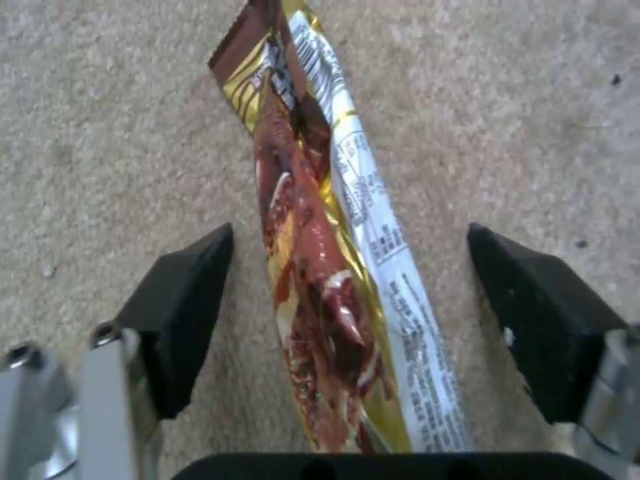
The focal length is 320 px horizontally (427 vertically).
### Which of the two, the spot at (559, 247) or the foil snack wrapper at (327, 267), is further from the camera? Tell me briefly.
That's the spot at (559, 247).

### camera to the spot at (449, 214) distance pls
In metres, please. Tell me briefly.
Depth: 0.130 m.

### Of the spot at (159, 87) and the spot at (579, 280), which is a longer way from the camera? Tell me briefly.
The spot at (159, 87) is the farther one.

